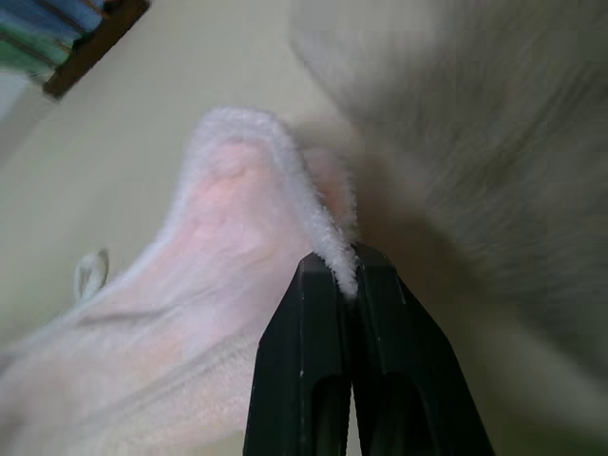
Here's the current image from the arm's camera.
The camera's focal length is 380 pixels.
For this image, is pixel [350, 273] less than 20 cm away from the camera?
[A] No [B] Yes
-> B
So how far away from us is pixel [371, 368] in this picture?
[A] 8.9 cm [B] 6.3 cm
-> B
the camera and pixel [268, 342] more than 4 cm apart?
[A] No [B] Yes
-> B
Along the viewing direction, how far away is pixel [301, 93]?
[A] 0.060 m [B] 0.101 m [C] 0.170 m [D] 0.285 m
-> C
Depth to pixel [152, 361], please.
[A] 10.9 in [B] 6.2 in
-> B
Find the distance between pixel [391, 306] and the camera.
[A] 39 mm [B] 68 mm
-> B
